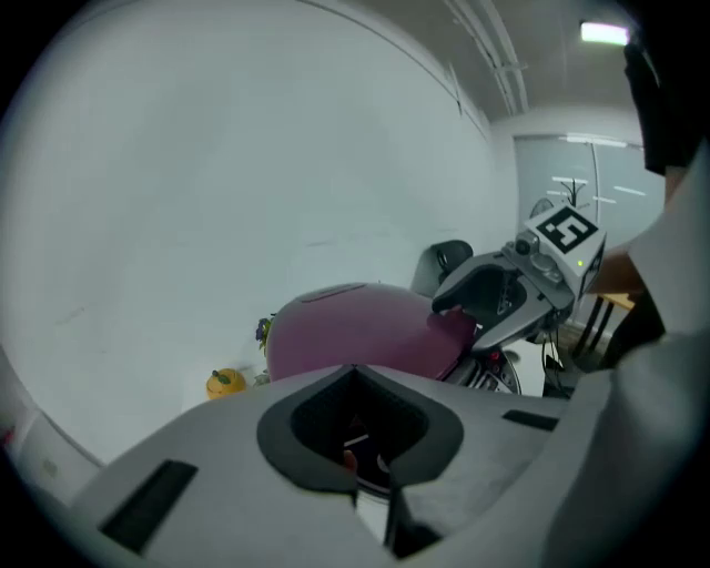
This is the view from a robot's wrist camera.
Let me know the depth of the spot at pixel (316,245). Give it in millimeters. 471 mm
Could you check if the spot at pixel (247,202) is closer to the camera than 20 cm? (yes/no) no
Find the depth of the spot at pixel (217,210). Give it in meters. 0.299 m
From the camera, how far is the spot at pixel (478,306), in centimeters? 20.0 cm
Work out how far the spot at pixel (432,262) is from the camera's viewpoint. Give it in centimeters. 87.4 cm
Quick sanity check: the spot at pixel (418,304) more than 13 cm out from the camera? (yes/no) yes
